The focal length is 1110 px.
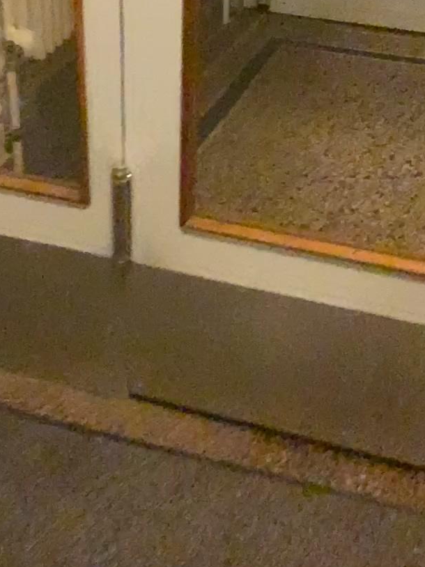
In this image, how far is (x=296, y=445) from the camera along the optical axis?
2022mm

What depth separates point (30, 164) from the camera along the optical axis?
2.79 m

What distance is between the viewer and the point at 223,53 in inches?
147

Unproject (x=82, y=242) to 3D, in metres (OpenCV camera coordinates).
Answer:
(-0.23, -0.07, 1.95)

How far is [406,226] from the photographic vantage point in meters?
2.82

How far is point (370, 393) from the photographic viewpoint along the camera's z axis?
6.29 ft

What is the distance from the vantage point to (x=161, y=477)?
198 centimetres

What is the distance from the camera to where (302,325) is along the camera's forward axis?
1.88 m

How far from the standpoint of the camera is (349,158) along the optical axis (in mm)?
3108

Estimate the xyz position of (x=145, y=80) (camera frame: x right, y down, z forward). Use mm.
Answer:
(-107, -325, 1759)

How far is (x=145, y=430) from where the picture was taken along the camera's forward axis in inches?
81.9
